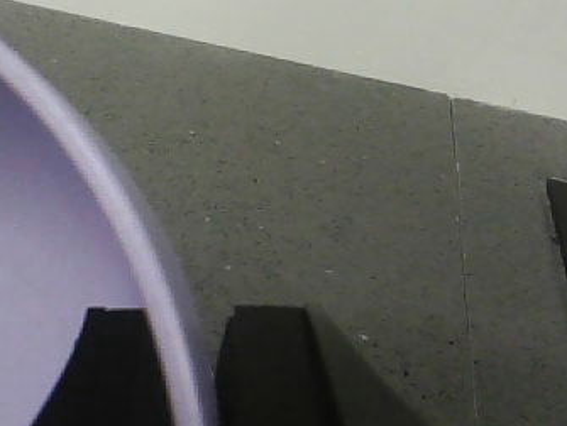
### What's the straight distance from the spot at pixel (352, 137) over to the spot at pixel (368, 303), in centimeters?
Roughly 17.2 cm.

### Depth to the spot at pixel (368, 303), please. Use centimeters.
It's about 46.6 cm away.

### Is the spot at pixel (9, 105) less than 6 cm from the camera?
no

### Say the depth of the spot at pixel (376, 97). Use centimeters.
It's 65.9 cm away.

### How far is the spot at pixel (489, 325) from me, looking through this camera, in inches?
Approximately 18.5 in.

